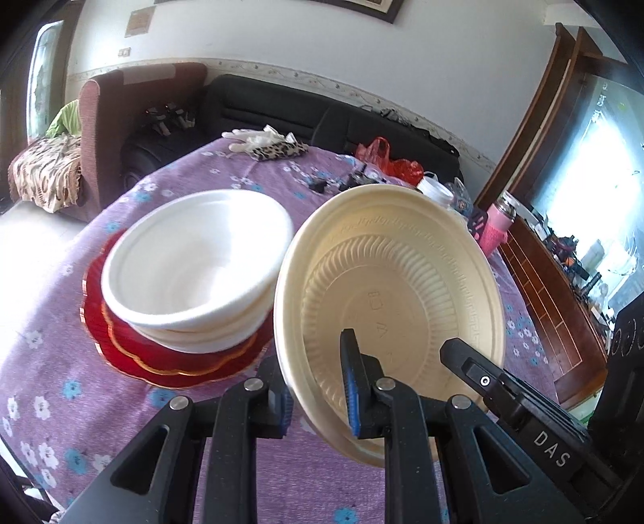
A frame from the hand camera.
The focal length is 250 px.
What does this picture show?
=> Black gripper arms reach over a table with a flowered cloth, bowls and other household items in a room with a dark sofa.
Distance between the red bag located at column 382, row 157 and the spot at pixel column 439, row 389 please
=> 118.8 centimetres
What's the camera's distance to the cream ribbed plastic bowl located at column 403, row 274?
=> 15.8 centimetres
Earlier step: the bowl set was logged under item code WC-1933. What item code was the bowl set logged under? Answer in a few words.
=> WC-1933
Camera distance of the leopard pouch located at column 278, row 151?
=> 54.6 centimetres
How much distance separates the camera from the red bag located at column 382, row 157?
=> 111.0 centimetres
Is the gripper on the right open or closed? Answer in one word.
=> Open
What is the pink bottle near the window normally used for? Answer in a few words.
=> Holding drinks
